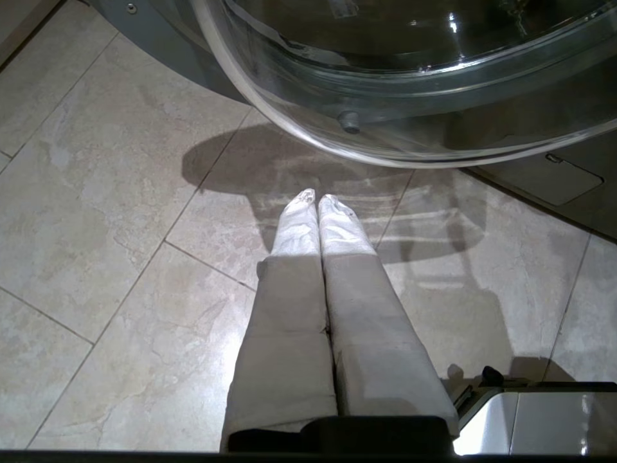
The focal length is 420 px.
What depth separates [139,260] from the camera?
28.27 inches

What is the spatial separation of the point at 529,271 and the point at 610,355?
0.605ft

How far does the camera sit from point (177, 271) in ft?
2.36

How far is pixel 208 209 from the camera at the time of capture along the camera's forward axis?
0.76 m

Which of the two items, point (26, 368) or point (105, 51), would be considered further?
point (105, 51)

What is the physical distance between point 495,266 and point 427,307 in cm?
15.0

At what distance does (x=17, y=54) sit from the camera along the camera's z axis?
0.83 metres

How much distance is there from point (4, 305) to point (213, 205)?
0.40m

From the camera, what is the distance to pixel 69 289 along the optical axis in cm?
69.0

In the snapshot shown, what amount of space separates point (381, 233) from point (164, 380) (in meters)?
0.45

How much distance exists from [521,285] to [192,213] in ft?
1.98

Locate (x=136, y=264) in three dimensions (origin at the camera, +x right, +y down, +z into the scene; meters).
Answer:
(-0.304, 0.059, 0.715)

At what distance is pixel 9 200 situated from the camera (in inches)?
28.81

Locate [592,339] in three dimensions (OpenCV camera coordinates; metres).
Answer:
(0.485, 0.186, 0.743)

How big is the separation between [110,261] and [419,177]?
593 mm

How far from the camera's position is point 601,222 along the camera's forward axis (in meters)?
0.76

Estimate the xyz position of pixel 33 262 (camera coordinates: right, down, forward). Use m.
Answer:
(-0.486, 0.055, 0.700)

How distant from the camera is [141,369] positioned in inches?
25.97

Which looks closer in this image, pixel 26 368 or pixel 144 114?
pixel 26 368

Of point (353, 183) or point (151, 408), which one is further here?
point (353, 183)

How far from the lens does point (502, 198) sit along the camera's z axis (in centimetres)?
81.8
